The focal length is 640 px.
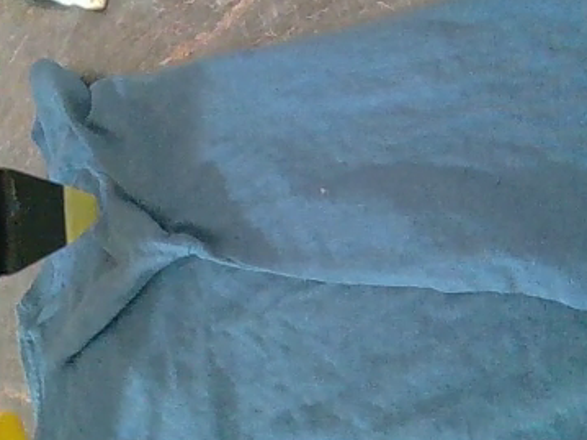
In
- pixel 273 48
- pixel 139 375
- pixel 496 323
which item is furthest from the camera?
pixel 139 375

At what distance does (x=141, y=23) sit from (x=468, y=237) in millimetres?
307

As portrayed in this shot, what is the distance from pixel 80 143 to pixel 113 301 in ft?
0.40

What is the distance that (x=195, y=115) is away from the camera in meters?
0.40

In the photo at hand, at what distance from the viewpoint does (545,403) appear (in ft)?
0.75

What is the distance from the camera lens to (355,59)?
306mm

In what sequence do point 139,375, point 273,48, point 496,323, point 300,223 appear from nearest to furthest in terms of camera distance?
point 496,323 < point 300,223 < point 273,48 < point 139,375

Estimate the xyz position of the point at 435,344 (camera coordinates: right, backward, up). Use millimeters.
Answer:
(59, -264, -52)

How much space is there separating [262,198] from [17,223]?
0.14m

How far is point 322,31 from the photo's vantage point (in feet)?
1.06

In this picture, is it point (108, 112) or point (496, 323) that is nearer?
point (496, 323)

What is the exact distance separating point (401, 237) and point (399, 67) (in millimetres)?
77

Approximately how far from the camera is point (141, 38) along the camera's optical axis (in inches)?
17.96

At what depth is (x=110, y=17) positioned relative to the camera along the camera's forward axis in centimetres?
49.1

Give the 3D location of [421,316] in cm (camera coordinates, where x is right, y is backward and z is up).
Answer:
(5.5, -27.0, -4.1)

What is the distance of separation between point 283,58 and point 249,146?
0.05 meters

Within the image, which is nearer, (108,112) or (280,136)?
(280,136)

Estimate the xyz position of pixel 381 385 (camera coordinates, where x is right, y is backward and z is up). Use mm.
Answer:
(39, -282, -73)

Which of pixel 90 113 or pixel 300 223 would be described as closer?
pixel 300 223

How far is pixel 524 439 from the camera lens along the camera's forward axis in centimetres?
23.2

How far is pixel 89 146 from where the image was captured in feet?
1.51

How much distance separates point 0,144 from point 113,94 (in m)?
0.24

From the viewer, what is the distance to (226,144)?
1.229 ft
